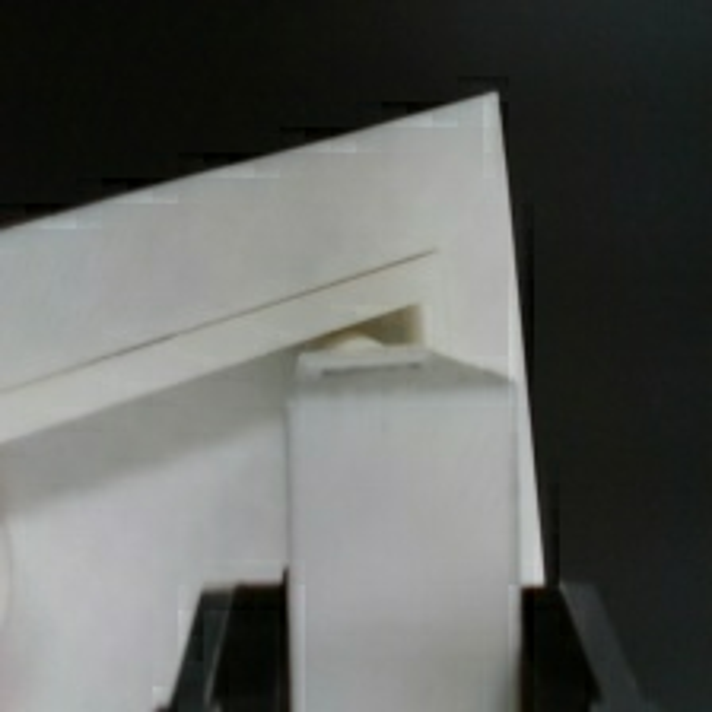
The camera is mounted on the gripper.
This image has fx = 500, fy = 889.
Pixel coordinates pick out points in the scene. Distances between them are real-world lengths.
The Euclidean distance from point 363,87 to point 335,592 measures 10.6 cm.
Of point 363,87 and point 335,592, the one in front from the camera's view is point 335,592.
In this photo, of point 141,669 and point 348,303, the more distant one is point 141,669.
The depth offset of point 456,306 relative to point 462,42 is -2.6 cm.
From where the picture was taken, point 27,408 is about 11.5 cm away.
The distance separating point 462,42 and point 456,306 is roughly 5.5 cm.
